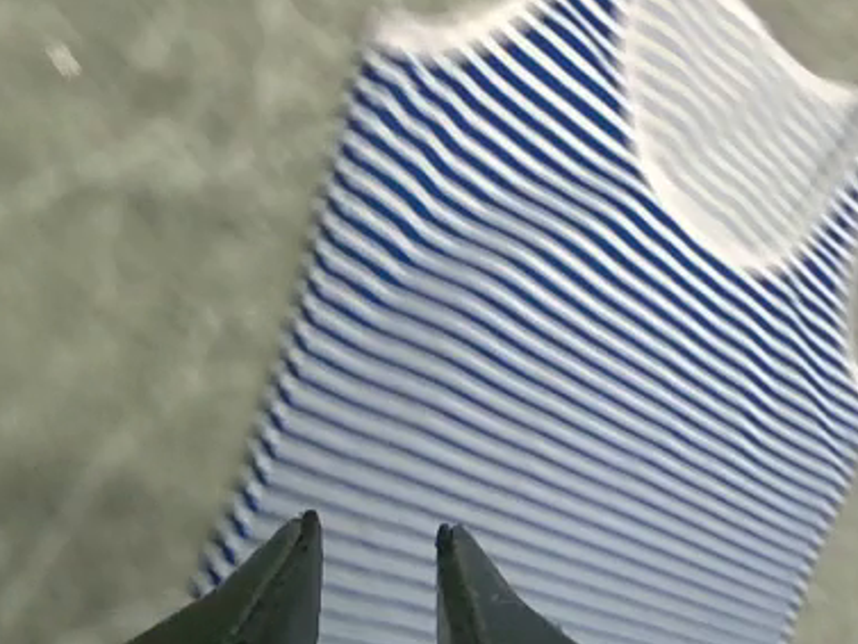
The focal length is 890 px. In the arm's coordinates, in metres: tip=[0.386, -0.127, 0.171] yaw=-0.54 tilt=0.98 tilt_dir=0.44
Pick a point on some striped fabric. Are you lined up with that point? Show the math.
Striped fabric: pixel (570, 344)
Going straight down, the gripper lands at: (71, 443)
Gap right in the picture: about 0.214 m
Gap up in the picture: about 0.028 m
Picture right, in the arm's axes = (cos(yaw), sin(yaw)) = (cos(-0.54), sin(-0.54)) = (0.858, -0.514)
Picture up, in the arm's axes = (-sin(yaw), cos(yaw)) = (0.514, 0.858)
Move = gap right * picture right + gap up * picture up = 0.214 * (0.858, -0.514) + 0.028 * (0.514, 0.858) = (0.198, -0.086) m
New position = tip + move = (0.386, -0.127) + (0.198, -0.086) = (0.584, -0.213) m
Distance to move = sqrt(0.198^2 + (-0.086)^2) = 0.216 m
Lined up (within 0.02 m)? 0.216 >= 0.02, so no
